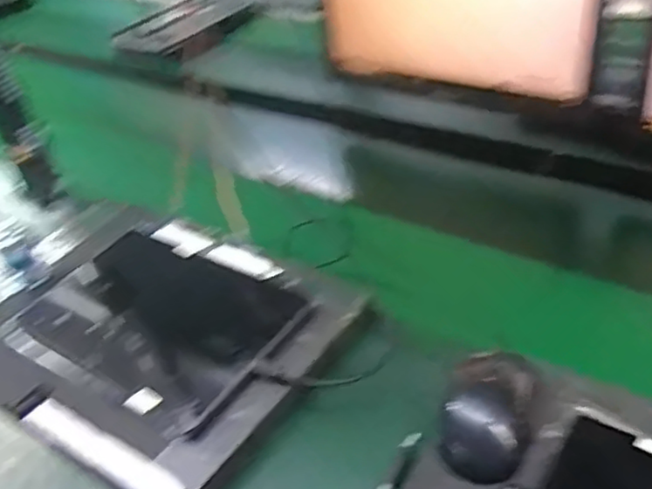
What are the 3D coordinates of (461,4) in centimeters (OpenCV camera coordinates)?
(15.5, -26.7, 76.5)

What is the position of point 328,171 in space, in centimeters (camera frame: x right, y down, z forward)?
(0.7, -10.6, 100.4)

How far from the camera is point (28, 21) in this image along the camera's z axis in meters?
1.408

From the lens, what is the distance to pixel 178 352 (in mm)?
562

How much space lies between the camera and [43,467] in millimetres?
541

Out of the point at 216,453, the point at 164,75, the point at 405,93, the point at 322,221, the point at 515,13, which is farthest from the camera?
the point at 164,75

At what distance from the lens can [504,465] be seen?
44.1cm

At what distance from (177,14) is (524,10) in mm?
781

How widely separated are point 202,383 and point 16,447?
0.172m

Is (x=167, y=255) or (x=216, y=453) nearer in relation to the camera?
(x=216, y=453)

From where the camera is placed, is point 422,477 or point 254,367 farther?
point 254,367

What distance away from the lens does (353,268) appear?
66.7 cm

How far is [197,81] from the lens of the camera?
124.3 cm

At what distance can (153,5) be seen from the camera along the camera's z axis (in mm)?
1568

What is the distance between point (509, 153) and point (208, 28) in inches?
27.27

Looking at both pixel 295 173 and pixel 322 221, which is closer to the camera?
pixel 322 221

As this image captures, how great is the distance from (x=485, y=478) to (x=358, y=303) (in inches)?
7.98

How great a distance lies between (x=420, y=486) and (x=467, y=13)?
1.771ft

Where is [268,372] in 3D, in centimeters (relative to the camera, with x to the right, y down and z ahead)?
(-4.6, 10.6, 53.9)

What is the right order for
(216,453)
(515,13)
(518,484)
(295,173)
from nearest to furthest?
(518,484), (216,453), (515,13), (295,173)

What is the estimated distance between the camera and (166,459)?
0.496 meters

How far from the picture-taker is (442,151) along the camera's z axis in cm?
92.5

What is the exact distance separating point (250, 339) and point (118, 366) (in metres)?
0.118
